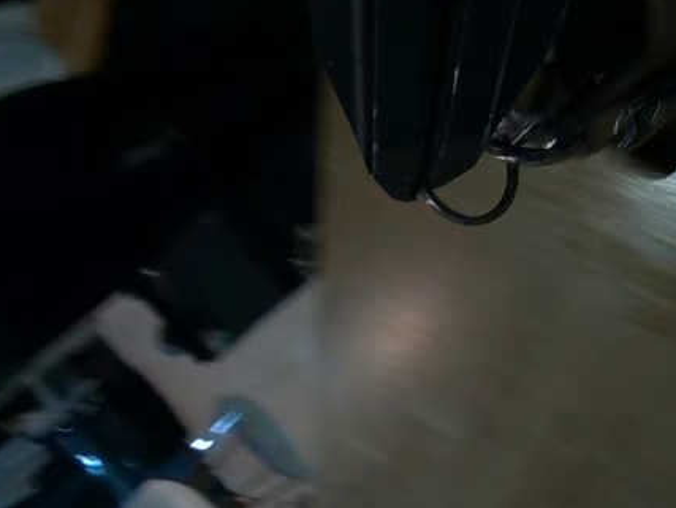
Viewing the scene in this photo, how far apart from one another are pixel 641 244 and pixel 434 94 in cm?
15.9

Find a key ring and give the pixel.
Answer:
[475,204]

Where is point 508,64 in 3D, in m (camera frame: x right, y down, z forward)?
(0.021, -0.023, 0.076)

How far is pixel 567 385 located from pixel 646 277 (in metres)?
0.081

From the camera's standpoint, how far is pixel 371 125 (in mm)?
85

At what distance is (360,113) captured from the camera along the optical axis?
0.274ft

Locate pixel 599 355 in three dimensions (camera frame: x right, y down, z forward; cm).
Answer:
(10.9, 4.2, 25.4)

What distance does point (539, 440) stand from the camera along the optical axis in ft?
1.035

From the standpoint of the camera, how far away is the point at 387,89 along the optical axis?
7.9 cm

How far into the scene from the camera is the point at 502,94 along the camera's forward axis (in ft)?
0.263

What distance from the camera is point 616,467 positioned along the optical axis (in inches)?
11.24

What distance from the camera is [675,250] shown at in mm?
200

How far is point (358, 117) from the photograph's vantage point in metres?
0.084
